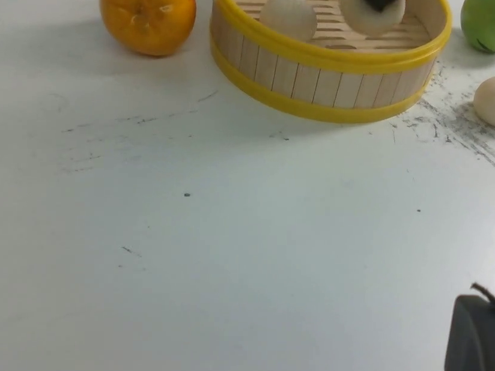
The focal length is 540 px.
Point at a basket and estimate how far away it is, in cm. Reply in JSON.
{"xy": [347, 77], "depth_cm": 44.2}
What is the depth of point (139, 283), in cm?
33.9
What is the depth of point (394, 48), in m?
0.521
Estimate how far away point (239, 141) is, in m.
0.440
